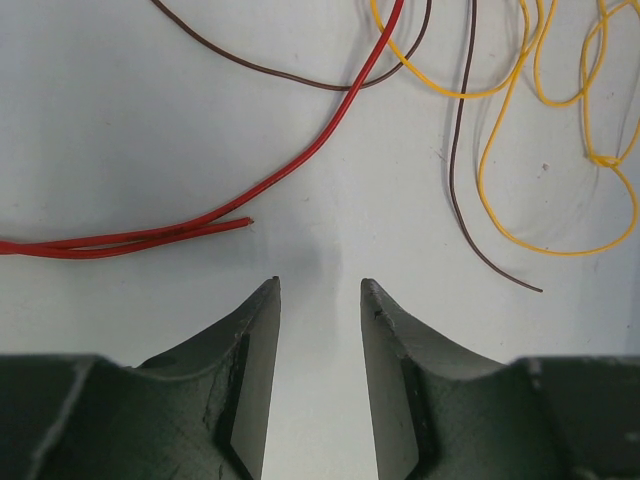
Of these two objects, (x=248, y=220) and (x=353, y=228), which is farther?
(x=353, y=228)

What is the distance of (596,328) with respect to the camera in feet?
0.828

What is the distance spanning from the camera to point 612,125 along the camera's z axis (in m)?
0.224

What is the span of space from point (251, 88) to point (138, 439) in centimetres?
13.1

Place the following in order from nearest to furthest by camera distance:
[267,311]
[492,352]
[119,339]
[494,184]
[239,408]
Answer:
[239,408] < [267,311] < [119,339] < [494,184] < [492,352]

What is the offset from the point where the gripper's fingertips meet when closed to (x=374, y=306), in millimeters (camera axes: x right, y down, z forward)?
(17, 1, -33)

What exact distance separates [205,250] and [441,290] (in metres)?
0.118

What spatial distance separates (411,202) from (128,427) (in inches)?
6.23

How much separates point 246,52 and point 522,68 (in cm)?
13.8

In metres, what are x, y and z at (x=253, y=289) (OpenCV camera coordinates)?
(-0.029, 0.019, 0.161)

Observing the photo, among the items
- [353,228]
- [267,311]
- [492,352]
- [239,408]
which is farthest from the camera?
[492,352]

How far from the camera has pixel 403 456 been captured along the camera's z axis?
76mm

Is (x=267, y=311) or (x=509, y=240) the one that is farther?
(x=509, y=240)

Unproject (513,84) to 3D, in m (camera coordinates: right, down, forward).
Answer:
(0.089, -0.074, 0.182)

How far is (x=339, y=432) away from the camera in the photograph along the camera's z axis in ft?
0.625

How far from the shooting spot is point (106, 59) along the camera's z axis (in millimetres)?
128

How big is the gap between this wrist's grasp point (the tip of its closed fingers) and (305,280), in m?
0.021

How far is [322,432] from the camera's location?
0.187 metres

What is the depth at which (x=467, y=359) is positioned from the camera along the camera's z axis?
7.5 centimetres

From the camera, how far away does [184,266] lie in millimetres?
150

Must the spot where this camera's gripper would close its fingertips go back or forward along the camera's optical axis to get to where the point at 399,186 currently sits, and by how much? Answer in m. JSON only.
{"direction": "forward", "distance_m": 0.029}

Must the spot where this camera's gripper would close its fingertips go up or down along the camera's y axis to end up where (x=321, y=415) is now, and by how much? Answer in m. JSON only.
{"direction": "down", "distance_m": 0.064}

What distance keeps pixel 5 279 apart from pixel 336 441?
15.4cm

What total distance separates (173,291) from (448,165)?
135 millimetres

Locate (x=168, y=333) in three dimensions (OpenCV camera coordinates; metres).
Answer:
(-0.060, 0.035, 0.152)

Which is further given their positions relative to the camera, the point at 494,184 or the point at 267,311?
the point at 494,184

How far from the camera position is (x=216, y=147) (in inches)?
5.76
